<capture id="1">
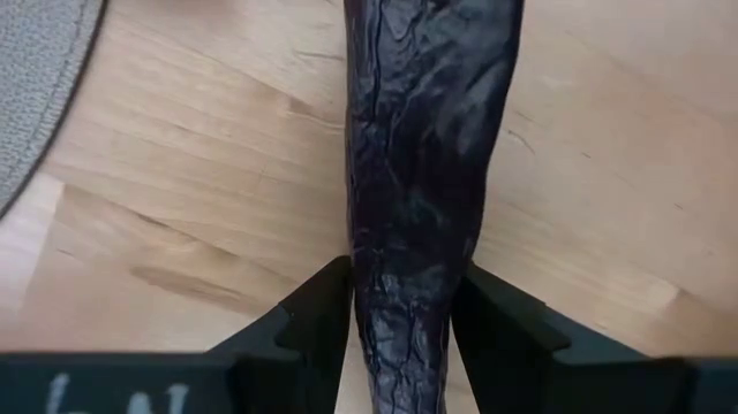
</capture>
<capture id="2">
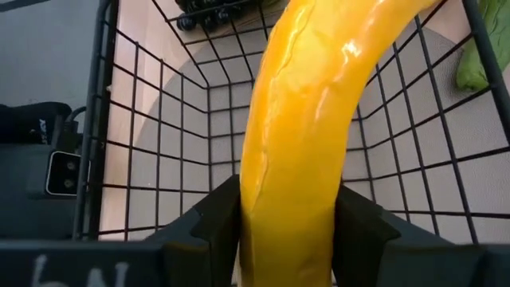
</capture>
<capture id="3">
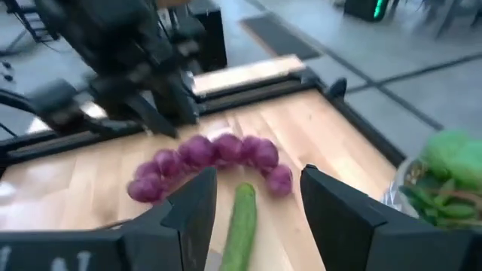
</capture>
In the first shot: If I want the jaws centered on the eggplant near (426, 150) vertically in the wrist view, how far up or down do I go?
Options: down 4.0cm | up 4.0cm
up 4.0cm
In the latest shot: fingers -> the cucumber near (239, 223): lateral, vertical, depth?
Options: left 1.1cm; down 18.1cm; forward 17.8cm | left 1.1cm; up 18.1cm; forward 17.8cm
left 1.1cm; down 18.1cm; forward 17.8cm
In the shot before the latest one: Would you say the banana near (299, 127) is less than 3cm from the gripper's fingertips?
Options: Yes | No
No
